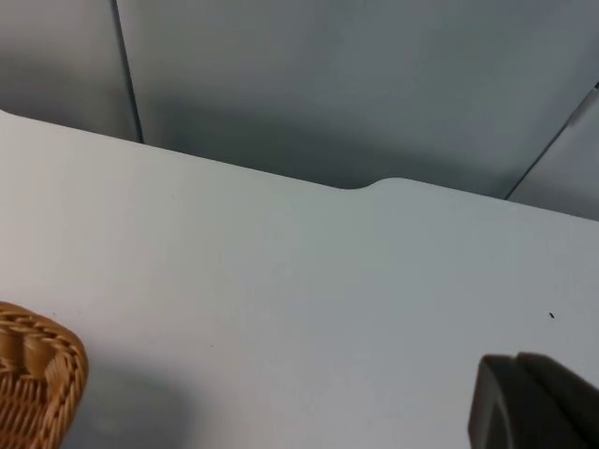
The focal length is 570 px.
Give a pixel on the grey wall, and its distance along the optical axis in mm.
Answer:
[356, 83], 518 mm

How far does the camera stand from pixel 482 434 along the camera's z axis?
0.375 ft

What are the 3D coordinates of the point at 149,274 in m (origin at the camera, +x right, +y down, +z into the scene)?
(-0.127, 0.029, 0.487)

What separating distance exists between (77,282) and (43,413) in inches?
4.26

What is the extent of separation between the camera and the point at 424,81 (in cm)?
49.8

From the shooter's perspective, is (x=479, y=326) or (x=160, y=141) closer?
(x=479, y=326)

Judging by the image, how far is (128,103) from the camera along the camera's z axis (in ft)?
2.010

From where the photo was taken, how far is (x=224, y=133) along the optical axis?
618 millimetres

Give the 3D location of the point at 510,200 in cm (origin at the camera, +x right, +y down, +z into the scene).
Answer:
(22.7, -4.3, 61.4)

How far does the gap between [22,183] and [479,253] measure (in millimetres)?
423

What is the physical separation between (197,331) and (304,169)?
9.81 inches

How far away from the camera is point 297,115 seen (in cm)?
56.9

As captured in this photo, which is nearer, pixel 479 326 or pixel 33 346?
pixel 33 346

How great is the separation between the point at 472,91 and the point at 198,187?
259mm

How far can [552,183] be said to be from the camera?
1.899 ft

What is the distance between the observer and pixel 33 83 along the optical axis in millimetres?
627

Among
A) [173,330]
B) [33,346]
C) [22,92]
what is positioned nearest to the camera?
[33,346]

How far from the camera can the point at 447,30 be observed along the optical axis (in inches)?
17.65
